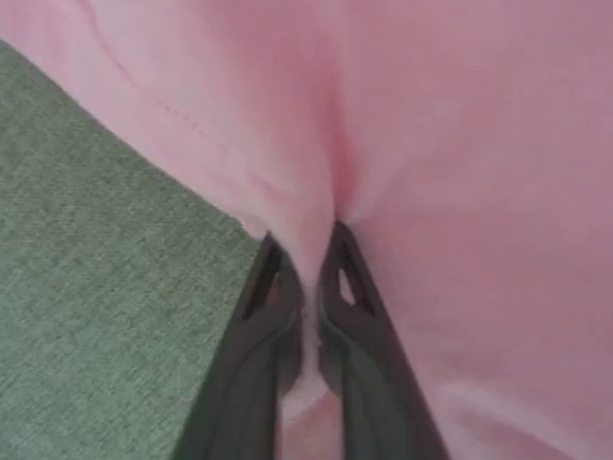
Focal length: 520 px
Prompt: Compared with the spot at pixel (197,282), is the spot at pixel (172,92) closer to the camera?
Response: Yes.

Prompt: distance camera the spot at pixel (206,39)
Response: 0.098 metres.

Prompt: As seen in the photo, which lies farther from the camera: the spot at pixel (199,150) or the spot at pixel (49,138)?
Response: The spot at pixel (49,138).

